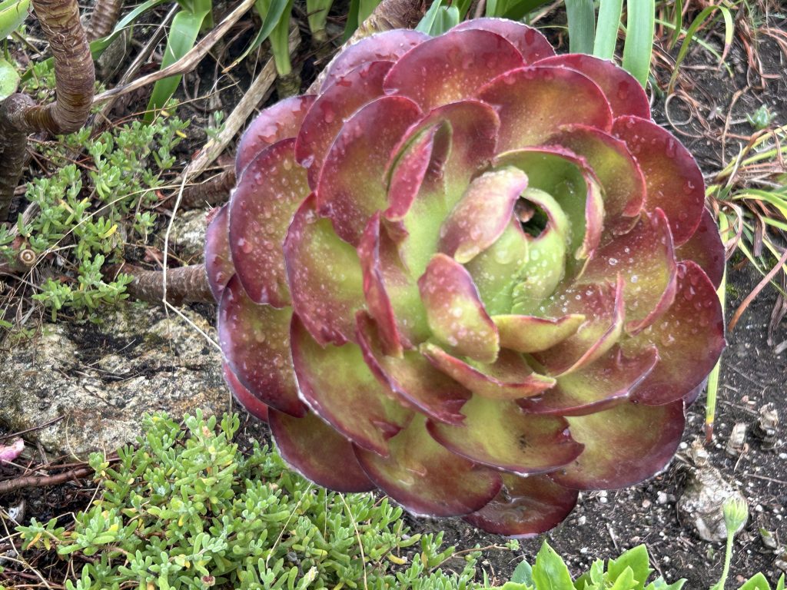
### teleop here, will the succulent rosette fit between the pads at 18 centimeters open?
no

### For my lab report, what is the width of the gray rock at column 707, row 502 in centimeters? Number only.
4.6

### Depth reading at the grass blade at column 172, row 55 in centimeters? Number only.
71.6

